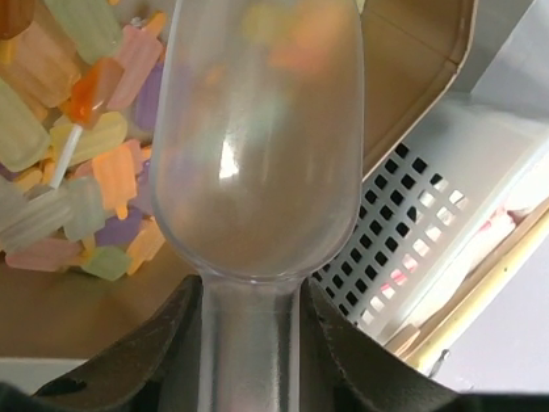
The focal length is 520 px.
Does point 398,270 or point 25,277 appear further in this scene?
point 398,270

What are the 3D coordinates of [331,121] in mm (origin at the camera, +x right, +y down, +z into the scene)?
(15, -22, 135)

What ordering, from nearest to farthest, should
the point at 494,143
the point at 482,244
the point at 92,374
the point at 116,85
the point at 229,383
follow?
1. the point at 92,374
2. the point at 229,383
3. the point at 116,85
4. the point at 494,143
5. the point at 482,244

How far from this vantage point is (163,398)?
7.7 centimetres

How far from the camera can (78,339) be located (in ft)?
0.514

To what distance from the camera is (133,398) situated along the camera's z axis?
6.5cm

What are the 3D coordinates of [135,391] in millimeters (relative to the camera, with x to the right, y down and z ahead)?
(-19, 26, 70)

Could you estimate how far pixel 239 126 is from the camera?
0.421ft

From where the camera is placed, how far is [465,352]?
0.516m

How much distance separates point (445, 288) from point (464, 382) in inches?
9.66

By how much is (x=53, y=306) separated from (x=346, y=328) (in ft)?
0.345

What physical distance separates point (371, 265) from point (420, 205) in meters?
0.045

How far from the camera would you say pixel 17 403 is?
0.129 ft

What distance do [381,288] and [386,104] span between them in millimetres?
104

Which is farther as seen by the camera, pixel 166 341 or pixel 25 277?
pixel 25 277

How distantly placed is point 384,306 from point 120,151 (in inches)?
6.54

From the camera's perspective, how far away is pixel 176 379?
0.089 m

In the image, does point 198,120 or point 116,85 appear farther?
point 116,85

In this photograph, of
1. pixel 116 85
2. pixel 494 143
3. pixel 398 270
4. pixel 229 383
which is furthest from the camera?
pixel 398 270

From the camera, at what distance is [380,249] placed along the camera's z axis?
11.09 inches

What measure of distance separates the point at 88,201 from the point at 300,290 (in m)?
0.090

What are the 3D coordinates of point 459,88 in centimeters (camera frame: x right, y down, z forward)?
(15.9, -10.1, 44.7)

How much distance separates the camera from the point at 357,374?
8.2 centimetres
